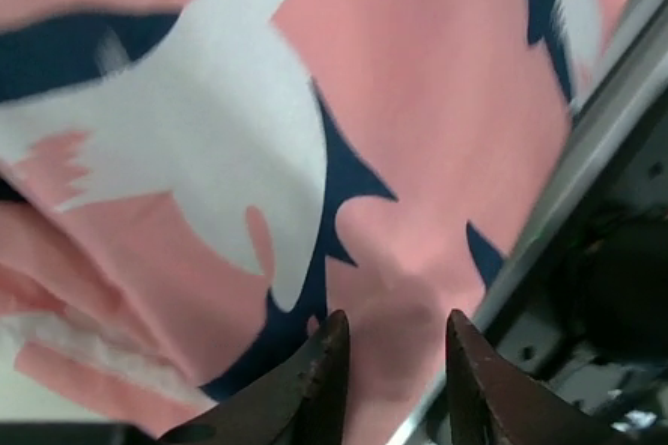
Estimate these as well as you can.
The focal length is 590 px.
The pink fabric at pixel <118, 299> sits 66 mm from the gripper's fingertips.
